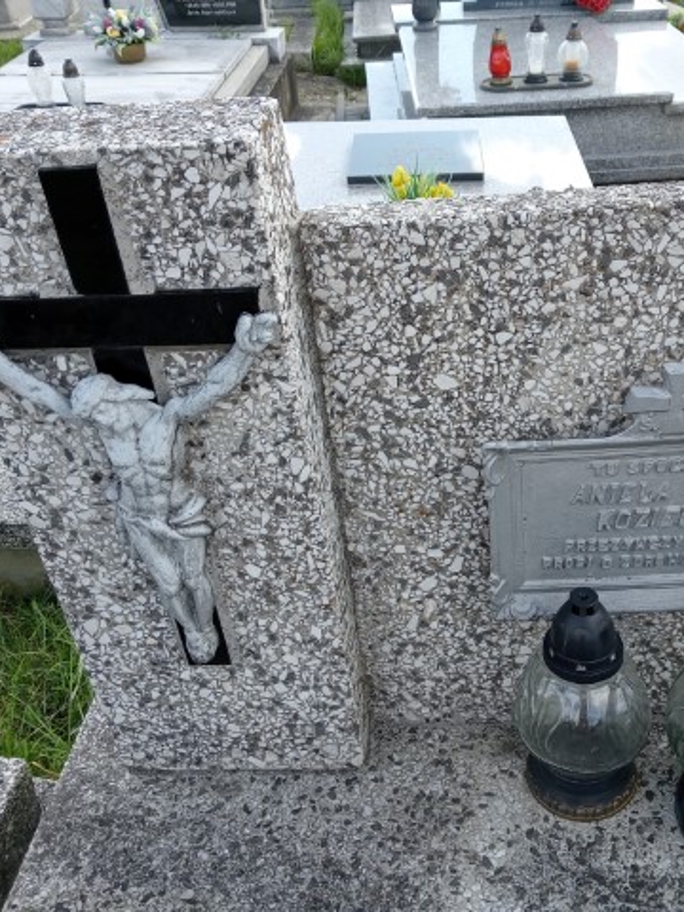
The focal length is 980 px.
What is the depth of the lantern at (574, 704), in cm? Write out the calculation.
Edge pixels: (568, 594), (607, 817)
Actual span ~ 23.6 cm
Span in the image = sqrt((607 - 568)**2 + (817 - 594)**2) = 226 px
Distance from the camera = focal length * actual span / span in the image = 980 * 23.6 / 226 = 102.3 cm
